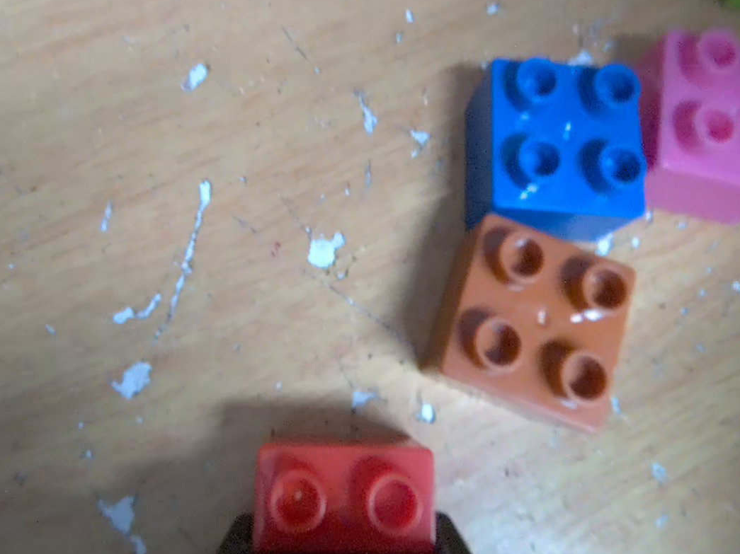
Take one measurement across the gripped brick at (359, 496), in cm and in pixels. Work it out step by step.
Actual span ~ 3.1 cm
Edge pixels: (255, 496), (433, 496)
Span in the image = 433 - 255 = 178 px
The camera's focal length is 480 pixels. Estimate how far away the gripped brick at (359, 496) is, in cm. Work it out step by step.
Distance from the camera = focal length * actual span / span in the image = 480 * 3.1 / 178 = 8.4 cm
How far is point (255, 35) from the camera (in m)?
0.119
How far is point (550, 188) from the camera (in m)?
0.094
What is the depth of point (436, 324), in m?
0.104
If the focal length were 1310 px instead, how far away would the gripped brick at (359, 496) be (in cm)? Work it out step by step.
Distance from the camera = focal length * actual span / span in the image = 1310 * 3.1 / 178 = 22.8 cm
